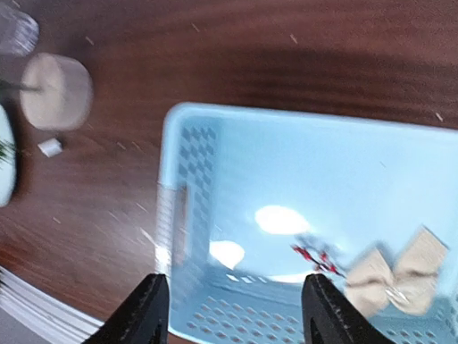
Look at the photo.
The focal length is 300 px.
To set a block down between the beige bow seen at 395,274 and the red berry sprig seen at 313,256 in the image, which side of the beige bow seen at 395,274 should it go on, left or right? left
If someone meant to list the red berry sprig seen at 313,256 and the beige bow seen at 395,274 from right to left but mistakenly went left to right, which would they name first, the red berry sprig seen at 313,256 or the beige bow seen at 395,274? the red berry sprig
